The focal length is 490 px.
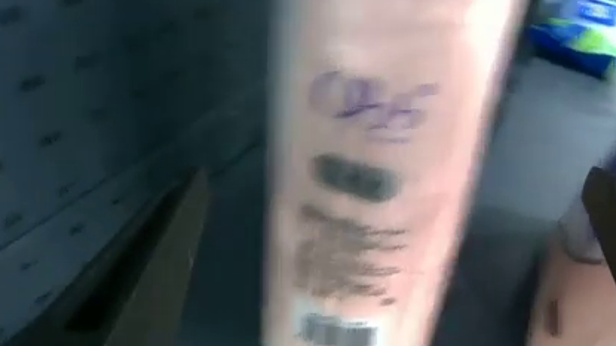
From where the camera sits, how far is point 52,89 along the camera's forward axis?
0.647 feet

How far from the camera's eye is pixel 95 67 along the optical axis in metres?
0.21

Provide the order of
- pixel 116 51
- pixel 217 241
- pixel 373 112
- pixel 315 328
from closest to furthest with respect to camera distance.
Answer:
pixel 373 112
pixel 315 328
pixel 116 51
pixel 217 241

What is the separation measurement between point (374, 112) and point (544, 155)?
13.81 inches

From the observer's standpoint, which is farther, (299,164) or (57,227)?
(57,227)

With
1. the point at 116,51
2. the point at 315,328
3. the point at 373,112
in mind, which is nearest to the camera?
the point at 373,112

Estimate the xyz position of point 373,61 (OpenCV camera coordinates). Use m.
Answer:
(0.015, -0.025, 0.112)

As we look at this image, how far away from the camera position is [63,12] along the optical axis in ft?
0.62

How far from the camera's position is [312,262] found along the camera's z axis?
0.15 meters

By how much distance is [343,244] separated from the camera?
0.476 ft

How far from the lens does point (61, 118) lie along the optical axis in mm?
205

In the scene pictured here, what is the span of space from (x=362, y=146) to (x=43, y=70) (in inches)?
5.23

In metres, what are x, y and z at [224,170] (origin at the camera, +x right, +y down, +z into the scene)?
(-0.054, -0.001, 0.331)

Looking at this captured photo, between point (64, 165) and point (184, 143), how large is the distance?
0.253 feet

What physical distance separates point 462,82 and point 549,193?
0.29 metres

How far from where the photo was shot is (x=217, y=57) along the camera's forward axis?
280mm

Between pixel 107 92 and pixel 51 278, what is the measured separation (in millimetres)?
87

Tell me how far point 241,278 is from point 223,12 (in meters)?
0.14

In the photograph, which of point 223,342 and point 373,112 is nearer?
point 373,112

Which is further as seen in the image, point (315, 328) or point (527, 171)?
point (527, 171)

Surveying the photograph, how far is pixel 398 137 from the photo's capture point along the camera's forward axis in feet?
0.40

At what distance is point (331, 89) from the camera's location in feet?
0.39

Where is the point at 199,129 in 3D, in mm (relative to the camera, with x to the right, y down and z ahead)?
(-61, -24, 290)
